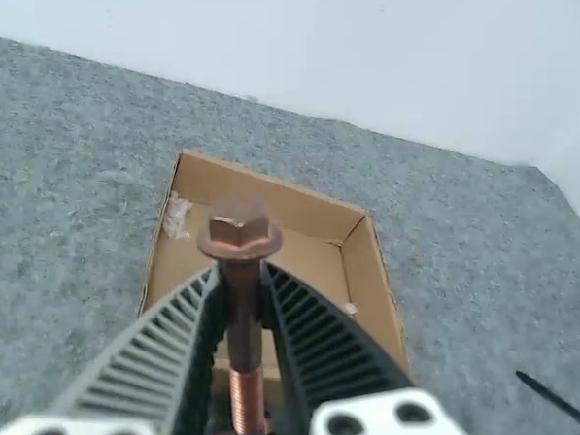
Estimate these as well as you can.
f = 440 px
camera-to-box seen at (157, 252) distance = 28.3 cm
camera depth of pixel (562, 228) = 60.5 cm
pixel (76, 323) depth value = 22.8 cm
